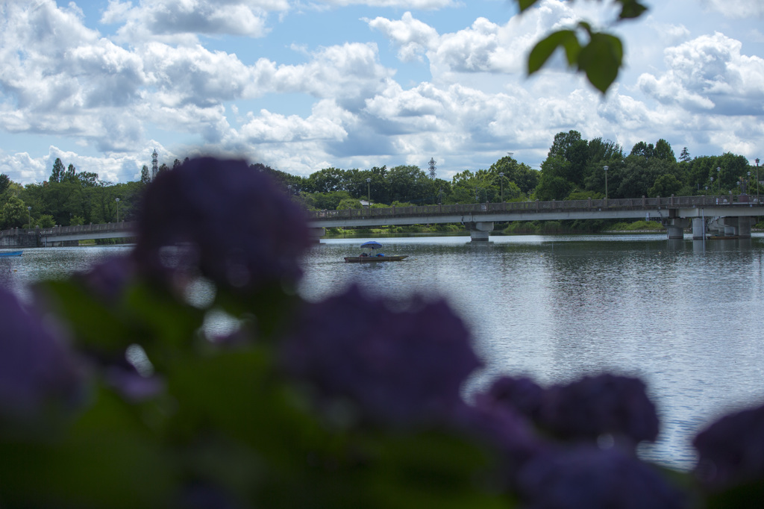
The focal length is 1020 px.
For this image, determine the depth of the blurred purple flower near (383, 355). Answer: approximately 82.6 centimetres
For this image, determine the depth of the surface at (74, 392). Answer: approximately 82.4 centimetres
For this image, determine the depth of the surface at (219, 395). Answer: approximately 82.5 centimetres
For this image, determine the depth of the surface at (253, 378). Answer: approximately 82.5 centimetres
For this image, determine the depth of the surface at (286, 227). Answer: approximately 83.0 centimetres
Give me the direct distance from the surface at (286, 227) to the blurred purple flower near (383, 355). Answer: approximately 13.1 centimetres
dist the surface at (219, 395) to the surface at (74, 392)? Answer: approximately 11.8 centimetres
